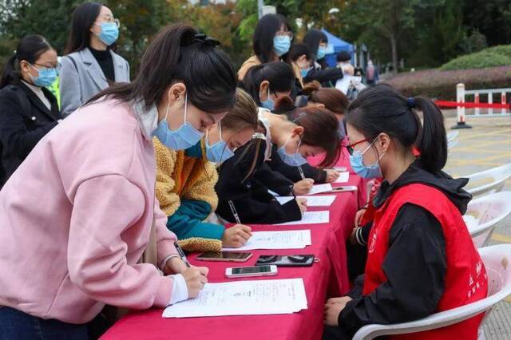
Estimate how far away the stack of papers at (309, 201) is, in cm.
334.4
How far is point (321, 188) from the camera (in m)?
3.805
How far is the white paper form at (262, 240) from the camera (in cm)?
245.9
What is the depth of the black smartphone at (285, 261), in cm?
210.4
